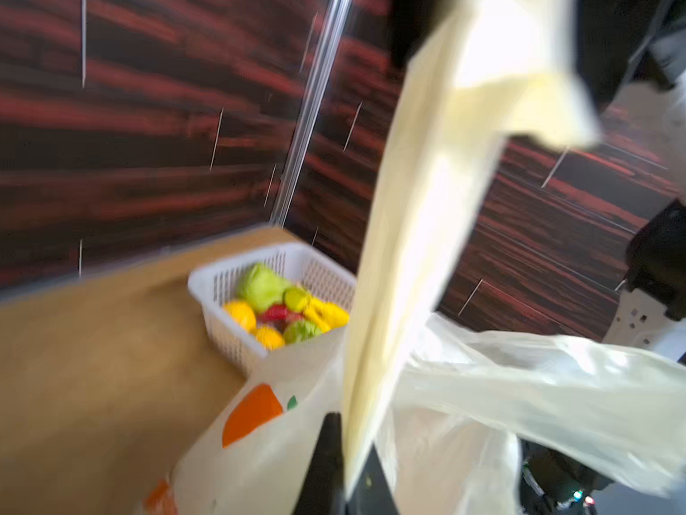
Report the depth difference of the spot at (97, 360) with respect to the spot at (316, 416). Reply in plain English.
In this image, the spot at (97, 360) is behind the spot at (316, 416) by roughly 20.2 cm.
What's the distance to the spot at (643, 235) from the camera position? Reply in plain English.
The spot at (643, 235) appears at a camera distance of 32.8 cm.
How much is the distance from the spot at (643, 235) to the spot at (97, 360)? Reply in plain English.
Taking depth into account, the spot at (643, 235) and the spot at (97, 360) are 65.7 cm apart.
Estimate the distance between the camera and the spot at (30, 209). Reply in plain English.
The spot at (30, 209) appears at a camera distance of 39.2 cm.
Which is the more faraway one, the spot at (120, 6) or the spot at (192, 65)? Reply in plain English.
Measured from the camera, the farther of the spot at (120, 6) and the spot at (192, 65) is the spot at (192, 65).
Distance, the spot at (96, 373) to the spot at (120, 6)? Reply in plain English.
The distance from the spot at (96, 373) to the spot at (120, 6) is 42.0 cm.
